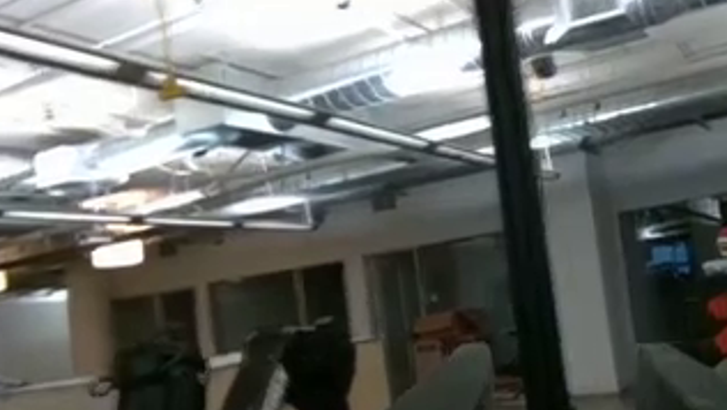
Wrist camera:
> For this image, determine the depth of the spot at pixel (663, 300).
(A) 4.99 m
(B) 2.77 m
A
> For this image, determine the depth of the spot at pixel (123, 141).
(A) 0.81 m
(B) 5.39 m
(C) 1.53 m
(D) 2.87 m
B
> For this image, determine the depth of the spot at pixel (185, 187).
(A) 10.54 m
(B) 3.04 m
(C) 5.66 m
C
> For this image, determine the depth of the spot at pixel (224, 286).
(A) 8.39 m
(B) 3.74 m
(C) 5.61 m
C
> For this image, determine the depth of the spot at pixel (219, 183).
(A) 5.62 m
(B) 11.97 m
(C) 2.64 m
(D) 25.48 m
A
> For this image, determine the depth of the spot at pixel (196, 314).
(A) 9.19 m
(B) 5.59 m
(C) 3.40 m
B
